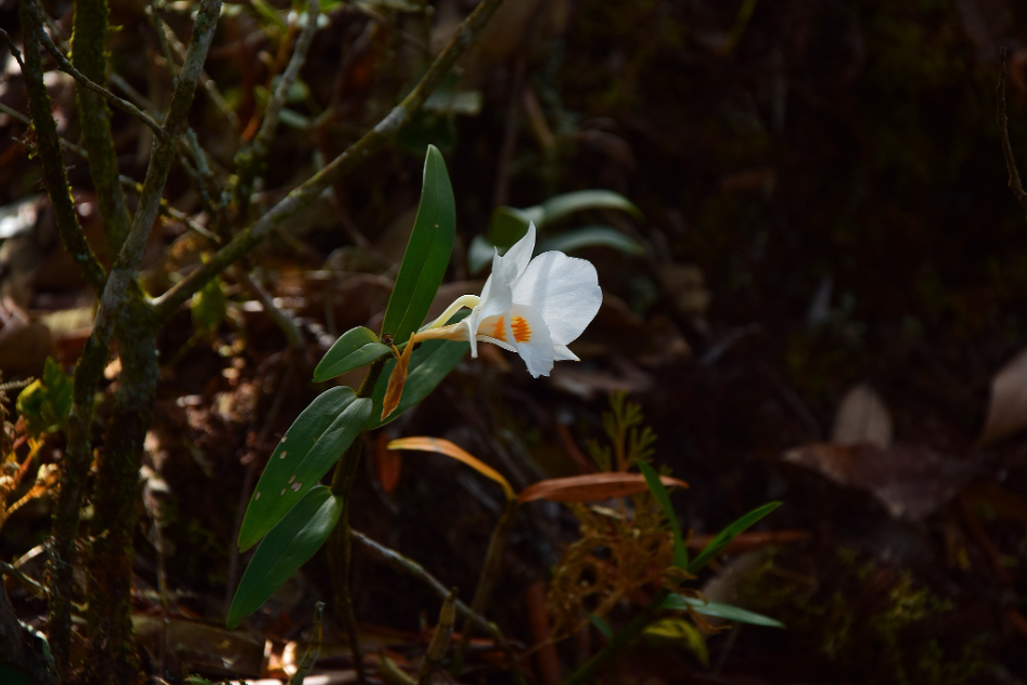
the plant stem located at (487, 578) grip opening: 0.8 centimeters
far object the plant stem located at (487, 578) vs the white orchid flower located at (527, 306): the plant stem
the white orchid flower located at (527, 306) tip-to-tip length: 6.1 centimeters
